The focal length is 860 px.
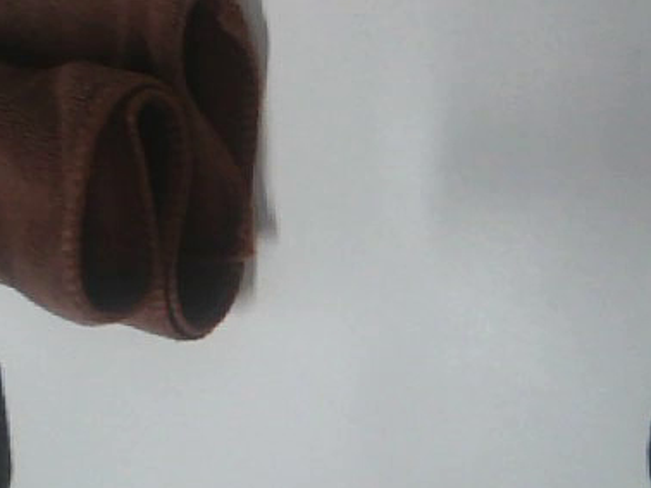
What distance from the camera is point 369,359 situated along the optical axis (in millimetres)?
220

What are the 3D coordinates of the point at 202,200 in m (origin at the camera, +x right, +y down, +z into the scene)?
(-0.031, -0.011, 0.215)

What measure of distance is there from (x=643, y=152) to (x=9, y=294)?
194 millimetres

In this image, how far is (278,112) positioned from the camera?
0.695 feet

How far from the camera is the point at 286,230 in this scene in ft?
0.724

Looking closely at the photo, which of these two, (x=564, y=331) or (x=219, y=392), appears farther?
(x=219, y=392)

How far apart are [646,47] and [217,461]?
0.161m

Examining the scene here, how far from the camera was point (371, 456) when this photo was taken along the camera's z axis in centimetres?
22.8

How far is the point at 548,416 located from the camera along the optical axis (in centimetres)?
20.3

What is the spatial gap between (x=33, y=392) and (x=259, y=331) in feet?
0.302

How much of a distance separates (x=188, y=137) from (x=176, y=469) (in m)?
0.109

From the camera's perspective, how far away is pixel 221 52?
8.13 inches

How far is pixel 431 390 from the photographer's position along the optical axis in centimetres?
21.5

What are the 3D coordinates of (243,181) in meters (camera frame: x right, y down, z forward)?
(-0.021, -0.016, 0.218)

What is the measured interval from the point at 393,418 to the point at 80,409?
0.107m

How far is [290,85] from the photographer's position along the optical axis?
0.683ft

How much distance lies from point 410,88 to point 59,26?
90 millimetres

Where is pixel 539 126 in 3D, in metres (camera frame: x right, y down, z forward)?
(0.046, -0.025, 0.184)

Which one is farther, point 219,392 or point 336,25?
point 219,392

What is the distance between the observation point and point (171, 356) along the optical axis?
250 millimetres
